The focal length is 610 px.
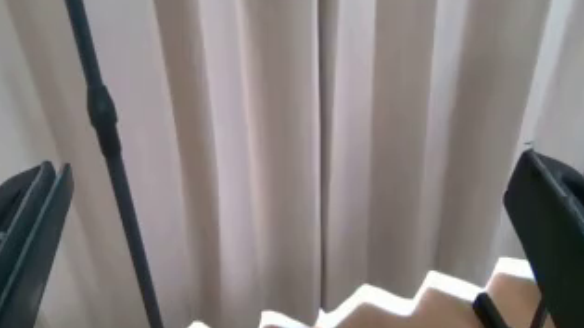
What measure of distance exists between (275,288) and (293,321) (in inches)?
4.97

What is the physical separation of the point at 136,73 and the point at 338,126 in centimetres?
37.4

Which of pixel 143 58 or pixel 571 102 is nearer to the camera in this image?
pixel 143 58

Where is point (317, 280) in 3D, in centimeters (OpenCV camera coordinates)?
(5.5, 26.2, 136.1)

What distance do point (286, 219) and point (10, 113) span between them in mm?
569

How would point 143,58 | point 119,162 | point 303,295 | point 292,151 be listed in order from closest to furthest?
point 119,162
point 143,58
point 292,151
point 303,295

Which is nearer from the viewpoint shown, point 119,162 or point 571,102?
point 119,162

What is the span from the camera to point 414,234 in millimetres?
1376

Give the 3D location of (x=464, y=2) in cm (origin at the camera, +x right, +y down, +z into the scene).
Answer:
(29.2, -27.6, 108.8)

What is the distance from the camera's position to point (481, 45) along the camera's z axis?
3.818 ft

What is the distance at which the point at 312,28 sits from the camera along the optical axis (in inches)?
38.96

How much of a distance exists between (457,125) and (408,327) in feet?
1.688

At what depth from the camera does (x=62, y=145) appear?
40.84 inches

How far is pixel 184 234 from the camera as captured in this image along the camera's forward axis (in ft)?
4.006

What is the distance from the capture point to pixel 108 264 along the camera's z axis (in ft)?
4.011

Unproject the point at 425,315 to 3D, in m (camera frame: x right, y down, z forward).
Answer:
(0.325, 0.374, 1.505)

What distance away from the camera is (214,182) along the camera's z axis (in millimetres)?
1128

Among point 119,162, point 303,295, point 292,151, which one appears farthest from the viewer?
point 303,295

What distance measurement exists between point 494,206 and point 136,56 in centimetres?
85.2

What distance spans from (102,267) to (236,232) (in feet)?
0.950

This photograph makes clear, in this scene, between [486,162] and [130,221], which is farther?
[486,162]

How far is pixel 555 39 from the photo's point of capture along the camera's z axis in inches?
46.11

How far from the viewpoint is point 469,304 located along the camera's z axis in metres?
1.528
